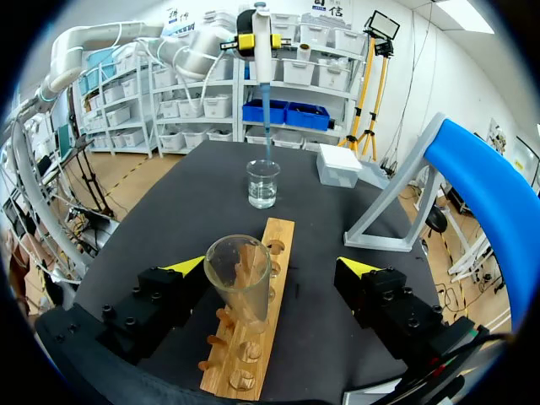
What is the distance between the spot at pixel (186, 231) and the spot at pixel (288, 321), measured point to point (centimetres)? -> 23.8
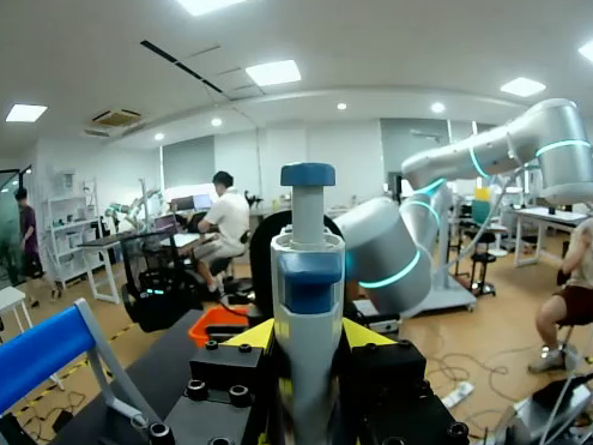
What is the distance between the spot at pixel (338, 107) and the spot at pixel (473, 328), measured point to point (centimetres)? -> 398.5
